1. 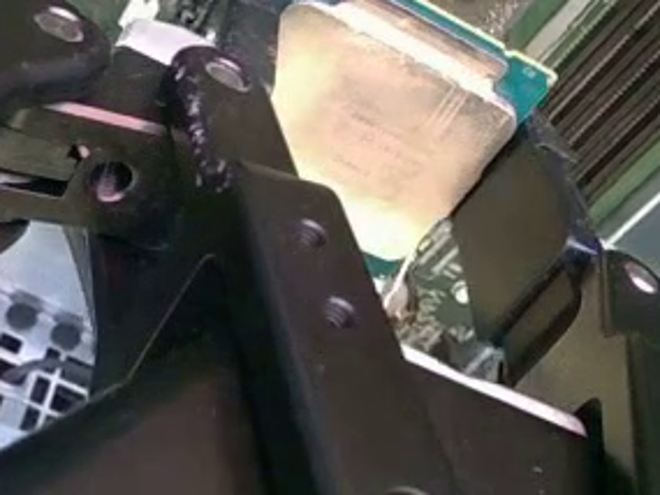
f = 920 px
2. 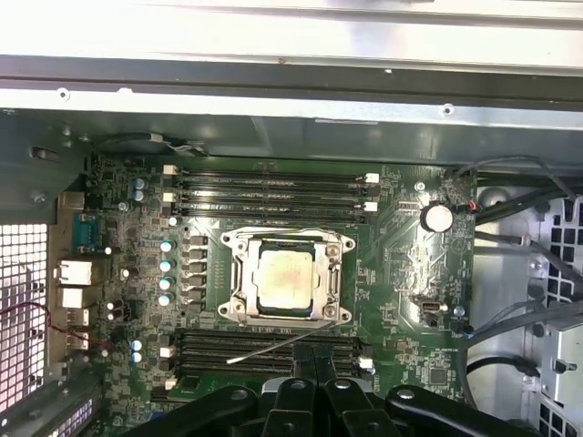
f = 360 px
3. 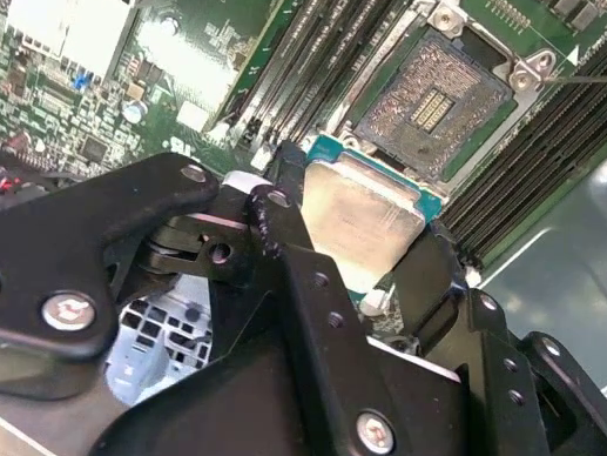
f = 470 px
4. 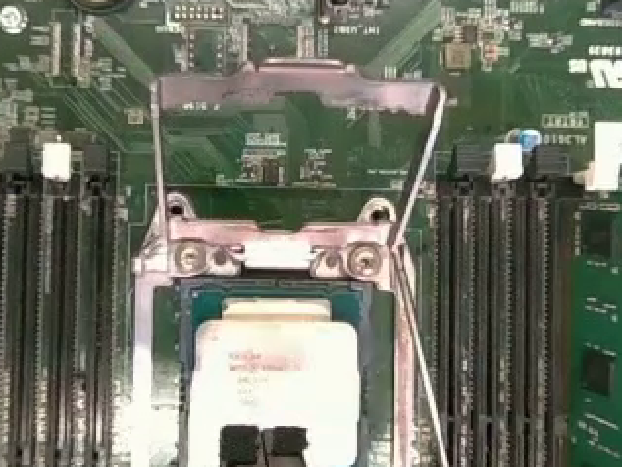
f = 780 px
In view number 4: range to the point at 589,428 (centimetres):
21.0
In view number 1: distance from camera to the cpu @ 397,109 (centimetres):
14.3
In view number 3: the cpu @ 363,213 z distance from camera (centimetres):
14.3
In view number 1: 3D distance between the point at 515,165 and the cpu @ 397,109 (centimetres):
2.1
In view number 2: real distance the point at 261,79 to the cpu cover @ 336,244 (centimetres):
16.6
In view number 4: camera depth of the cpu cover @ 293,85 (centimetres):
15.4
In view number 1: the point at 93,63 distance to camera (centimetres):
10.2
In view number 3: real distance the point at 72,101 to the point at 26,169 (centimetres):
4.8
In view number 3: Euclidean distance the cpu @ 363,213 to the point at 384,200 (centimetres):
0.8
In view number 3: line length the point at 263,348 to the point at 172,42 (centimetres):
18.2
